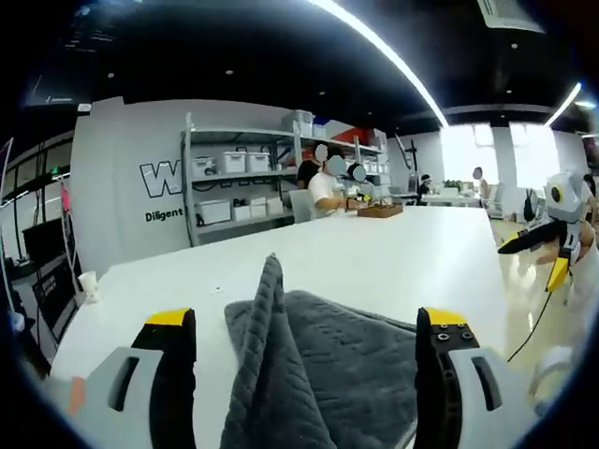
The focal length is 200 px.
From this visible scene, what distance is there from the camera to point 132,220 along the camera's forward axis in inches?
69.81

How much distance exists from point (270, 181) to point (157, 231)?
6.251 ft

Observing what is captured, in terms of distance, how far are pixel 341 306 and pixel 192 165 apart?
2.206 meters

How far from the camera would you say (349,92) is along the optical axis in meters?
2.962

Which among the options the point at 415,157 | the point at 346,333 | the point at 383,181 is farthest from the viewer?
the point at 383,181

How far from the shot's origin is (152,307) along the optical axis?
1.129 feet

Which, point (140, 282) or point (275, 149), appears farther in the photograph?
point (275, 149)

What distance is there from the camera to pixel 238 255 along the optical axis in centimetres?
74.3

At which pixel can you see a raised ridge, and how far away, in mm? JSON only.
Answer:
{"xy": [267, 309], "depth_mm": 219}

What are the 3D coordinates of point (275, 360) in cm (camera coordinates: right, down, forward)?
(-3.1, 15.3, 18.3)

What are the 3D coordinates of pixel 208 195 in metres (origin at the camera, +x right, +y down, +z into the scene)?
(-1.300, -0.398, 2.482)

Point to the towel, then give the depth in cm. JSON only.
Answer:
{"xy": [346, 365], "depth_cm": 19.3}

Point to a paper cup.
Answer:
(89, 283)

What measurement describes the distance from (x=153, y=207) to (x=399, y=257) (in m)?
2.628

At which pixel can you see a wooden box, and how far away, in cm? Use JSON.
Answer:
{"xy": [379, 210], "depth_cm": 130.3}

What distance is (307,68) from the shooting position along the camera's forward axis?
2.177 m

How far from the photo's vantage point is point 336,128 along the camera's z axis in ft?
13.943

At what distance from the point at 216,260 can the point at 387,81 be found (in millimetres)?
3724

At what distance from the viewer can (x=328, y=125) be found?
160.71 inches

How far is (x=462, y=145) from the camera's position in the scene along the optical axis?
12.889 feet

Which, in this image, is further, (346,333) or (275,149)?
(275,149)
